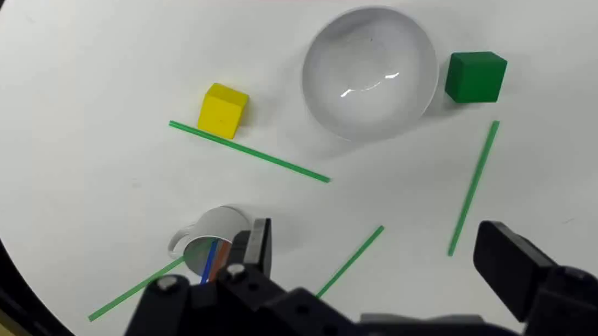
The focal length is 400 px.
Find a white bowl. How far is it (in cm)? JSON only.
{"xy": [372, 74], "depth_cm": 49.8}
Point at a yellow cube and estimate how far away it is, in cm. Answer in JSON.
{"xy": [220, 115], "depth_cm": 49.3}
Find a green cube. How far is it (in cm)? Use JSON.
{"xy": [475, 77], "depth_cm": 46.1}
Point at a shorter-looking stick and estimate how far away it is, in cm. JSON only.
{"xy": [349, 261], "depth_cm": 68.0}
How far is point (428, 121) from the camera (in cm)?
54.4
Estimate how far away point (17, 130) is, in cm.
56.5
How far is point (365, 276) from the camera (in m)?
0.695
